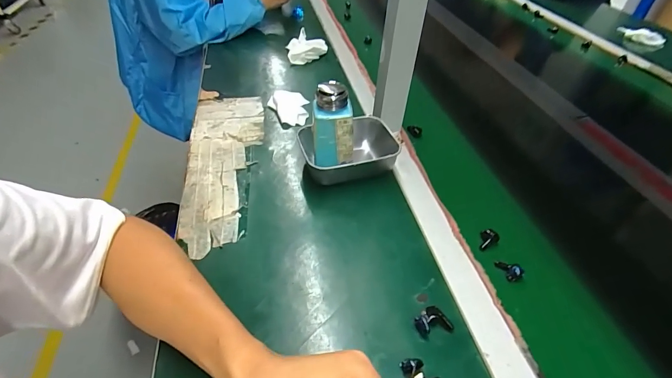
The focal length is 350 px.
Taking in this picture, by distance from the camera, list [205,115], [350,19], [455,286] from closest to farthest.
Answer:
1. [455,286]
2. [205,115]
3. [350,19]

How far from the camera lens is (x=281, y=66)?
2.595ft

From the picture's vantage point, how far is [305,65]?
793 millimetres

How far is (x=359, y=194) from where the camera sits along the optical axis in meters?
0.485

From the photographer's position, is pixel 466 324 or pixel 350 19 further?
pixel 350 19

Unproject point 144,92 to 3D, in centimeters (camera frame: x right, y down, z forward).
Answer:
(-55.7, -28.2, 102.8)

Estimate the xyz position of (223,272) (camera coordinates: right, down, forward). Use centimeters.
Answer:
(-12.5, 9.3, 39.2)

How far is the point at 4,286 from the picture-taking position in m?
0.244

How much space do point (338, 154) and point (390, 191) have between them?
89mm

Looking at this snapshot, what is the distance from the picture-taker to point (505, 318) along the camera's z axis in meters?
0.362

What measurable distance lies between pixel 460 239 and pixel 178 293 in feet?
1.060

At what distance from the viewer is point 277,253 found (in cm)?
41.0

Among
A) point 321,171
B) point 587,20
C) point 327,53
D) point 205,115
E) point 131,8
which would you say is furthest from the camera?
point 587,20

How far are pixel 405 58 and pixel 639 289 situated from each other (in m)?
1.023

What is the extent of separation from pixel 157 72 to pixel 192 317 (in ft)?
3.110

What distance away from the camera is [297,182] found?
0.508 metres

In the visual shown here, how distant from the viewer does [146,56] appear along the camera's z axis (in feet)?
3.252

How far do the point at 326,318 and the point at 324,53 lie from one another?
65.2cm

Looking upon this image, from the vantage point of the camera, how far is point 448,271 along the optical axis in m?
0.403

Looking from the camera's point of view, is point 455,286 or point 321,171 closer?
point 455,286

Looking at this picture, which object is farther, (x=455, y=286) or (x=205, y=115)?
(x=205, y=115)

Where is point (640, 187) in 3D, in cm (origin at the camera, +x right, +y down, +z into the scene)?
(48.8, -0.2, 56.4)

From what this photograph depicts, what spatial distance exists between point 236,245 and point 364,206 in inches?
6.68
